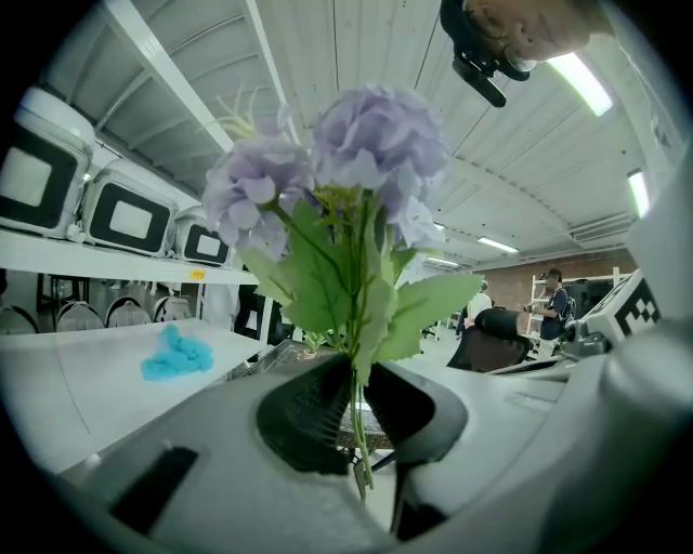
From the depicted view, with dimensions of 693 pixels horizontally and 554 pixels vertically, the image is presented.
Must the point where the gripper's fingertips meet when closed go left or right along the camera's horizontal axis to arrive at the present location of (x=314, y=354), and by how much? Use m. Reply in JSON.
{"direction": "left", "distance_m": 0.151}

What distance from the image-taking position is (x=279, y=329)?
1343 mm

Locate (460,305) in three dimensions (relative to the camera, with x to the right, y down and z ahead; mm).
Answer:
(64, 16, 86)

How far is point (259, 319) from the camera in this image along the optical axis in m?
1.229

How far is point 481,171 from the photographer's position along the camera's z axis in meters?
1.642

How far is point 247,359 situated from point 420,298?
889 mm

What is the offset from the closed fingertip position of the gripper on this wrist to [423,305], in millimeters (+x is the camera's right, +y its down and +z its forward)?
(34, -37, -20)

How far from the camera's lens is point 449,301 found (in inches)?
3.41

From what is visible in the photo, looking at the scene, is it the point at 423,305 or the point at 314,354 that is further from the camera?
the point at 314,354

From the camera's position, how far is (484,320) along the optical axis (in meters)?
0.884

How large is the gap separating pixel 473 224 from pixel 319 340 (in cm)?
396.7

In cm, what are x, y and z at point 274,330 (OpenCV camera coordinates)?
(-65.6, 44.9, 129.3)

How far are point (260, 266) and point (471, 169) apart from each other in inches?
105.57

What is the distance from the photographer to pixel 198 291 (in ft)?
3.062

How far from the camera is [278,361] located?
0.691 metres

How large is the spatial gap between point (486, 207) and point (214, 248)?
3.731m

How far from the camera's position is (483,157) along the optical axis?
4.738ft

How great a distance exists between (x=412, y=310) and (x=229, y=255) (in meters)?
0.928

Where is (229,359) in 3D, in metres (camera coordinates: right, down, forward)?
(-0.558, 0.374, 0.603)

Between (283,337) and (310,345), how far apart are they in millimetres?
943

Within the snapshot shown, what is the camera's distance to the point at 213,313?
38.67 inches
